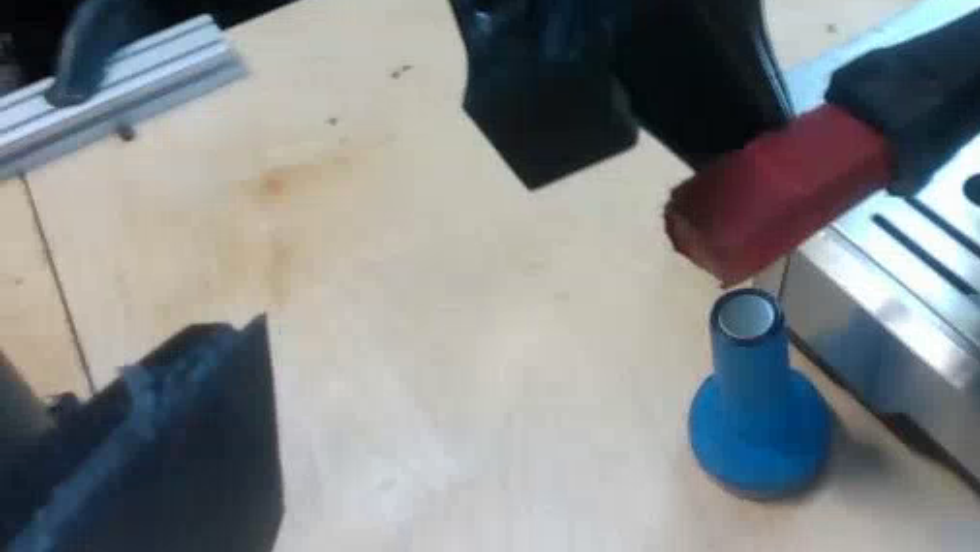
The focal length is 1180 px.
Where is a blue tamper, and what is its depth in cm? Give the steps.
Position in the image: (760, 407)
Edges: (701, 381), (827, 410)
Size in the image = sqrt((827 - 701)**2 + (410 - 381)**2) = 129 px
Actual size ~ 4.6 cm
Distance from the camera = focal length * actual size / size in the image = 1180 * 4.6 / 129 = 42.1 cm
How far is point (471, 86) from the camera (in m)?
0.181
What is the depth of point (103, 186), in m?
0.581
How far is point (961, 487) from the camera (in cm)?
40.7
